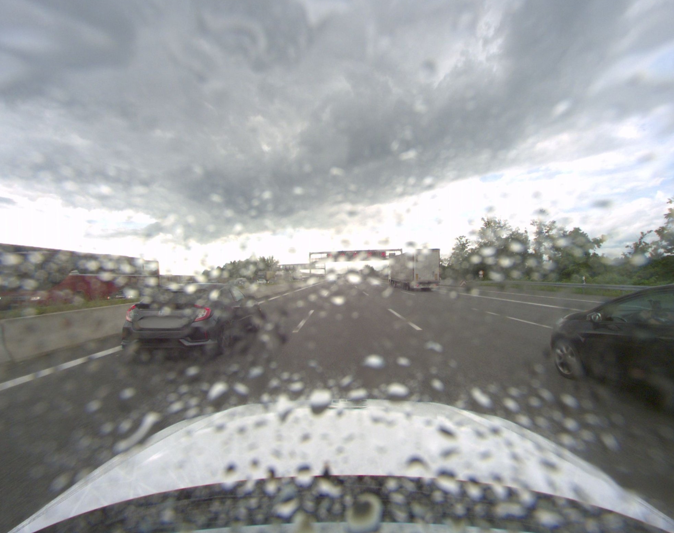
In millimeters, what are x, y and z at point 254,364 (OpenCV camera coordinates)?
(-1464, 1720, 5865)

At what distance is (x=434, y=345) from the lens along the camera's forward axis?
7207mm

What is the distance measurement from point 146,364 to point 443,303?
1564 cm

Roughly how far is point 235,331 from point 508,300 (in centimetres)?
1688

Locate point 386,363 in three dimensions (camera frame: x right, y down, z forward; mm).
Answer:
(882, 1691, 5853)

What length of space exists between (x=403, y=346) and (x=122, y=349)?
518 cm

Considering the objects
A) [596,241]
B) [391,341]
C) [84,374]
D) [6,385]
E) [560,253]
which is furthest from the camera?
[560,253]

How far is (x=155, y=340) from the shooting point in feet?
14.5

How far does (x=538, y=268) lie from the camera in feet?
177

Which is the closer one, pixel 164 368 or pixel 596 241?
pixel 164 368

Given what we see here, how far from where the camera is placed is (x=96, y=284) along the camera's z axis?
2184 cm

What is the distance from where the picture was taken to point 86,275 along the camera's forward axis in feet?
69.0

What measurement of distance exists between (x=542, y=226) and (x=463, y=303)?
45832 mm

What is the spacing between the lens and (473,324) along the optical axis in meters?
10.2

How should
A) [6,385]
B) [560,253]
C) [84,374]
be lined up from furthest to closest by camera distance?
[560,253]
[6,385]
[84,374]

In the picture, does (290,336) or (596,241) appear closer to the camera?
(290,336)

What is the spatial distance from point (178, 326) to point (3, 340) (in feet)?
14.2

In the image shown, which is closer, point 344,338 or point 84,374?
point 84,374

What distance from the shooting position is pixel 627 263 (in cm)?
3312

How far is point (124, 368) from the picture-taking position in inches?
165

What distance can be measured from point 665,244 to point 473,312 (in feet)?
86.4

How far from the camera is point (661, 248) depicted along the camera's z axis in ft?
92.3

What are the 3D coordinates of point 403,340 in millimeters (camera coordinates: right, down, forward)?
(1565, 1736, 7849)
